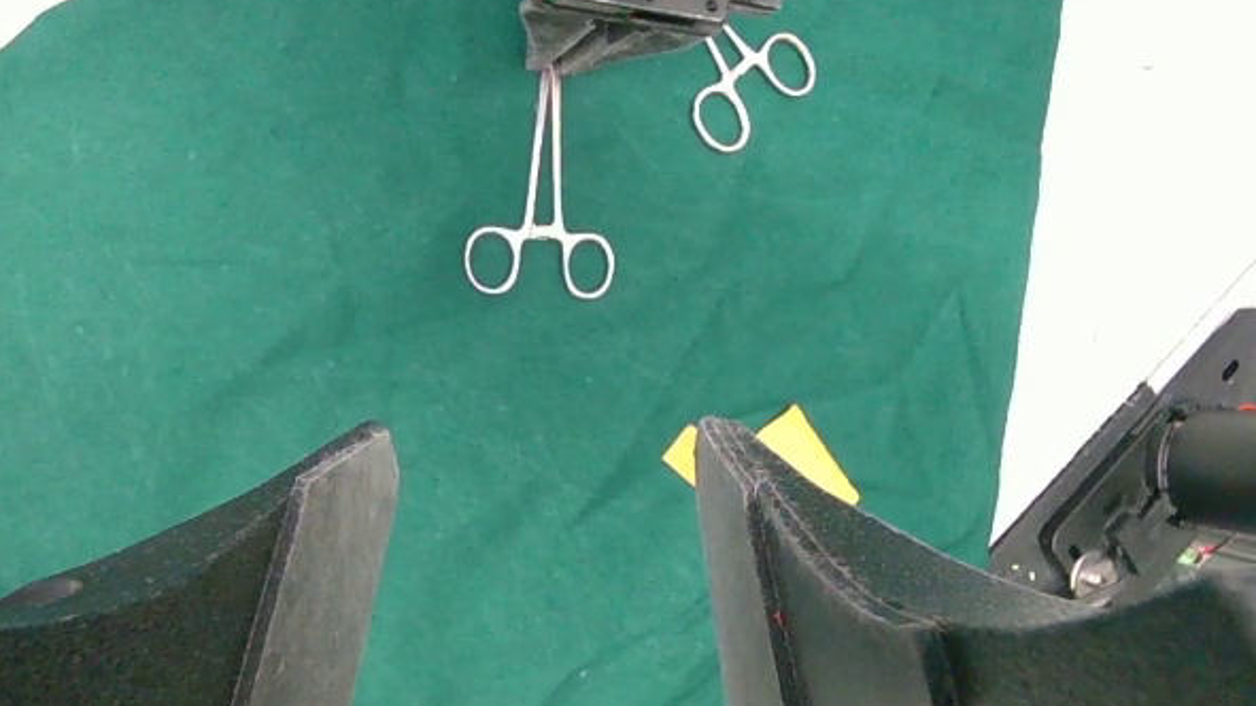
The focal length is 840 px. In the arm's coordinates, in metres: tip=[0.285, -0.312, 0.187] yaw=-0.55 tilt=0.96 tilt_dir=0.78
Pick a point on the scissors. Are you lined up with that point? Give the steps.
Scissors: at (549, 86)
Going straight down, the gripper lands at: (411, 405)
Gap right in the picture ≈ 0.051 m
Gap up in the picture ≈ 0.123 m
Picture right, in the arm's axes = (cos(yaw), sin(yaw)) = (cos(-0.55), sin(-0.55)) = (0.853, -0.523)
Picture up, in the arm's axes = (-sin(yaw), cos(yaw)) = (0.523, 0.853)
Move = gap right * picture right + gap up * picture up = 0.051 * (0.853, -0.523) + 0.123 * (0.523, 0.853) = (0.108, 0.078) m
Goal = tip + move = (0.285, -0.312) + (0.108, 0.078) = (0.393, -0.234) m
Length of the move = sqrt(0.108^2 + 0.078^2) = 0.133 m
Lined up (within 0.02 m)? 0.133 >= 0.02, so no
